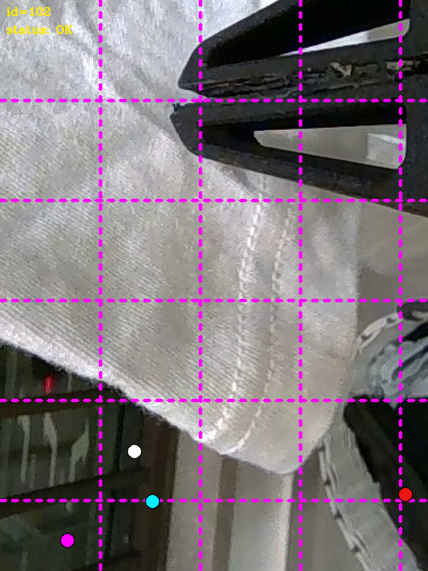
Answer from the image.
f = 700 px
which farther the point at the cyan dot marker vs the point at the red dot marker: the point at the cyan dot marker
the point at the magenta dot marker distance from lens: 106.8 cm
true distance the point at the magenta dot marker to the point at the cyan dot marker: 13.2 cm
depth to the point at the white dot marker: 112.1 cm
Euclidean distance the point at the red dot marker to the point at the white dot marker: 44.3 cm
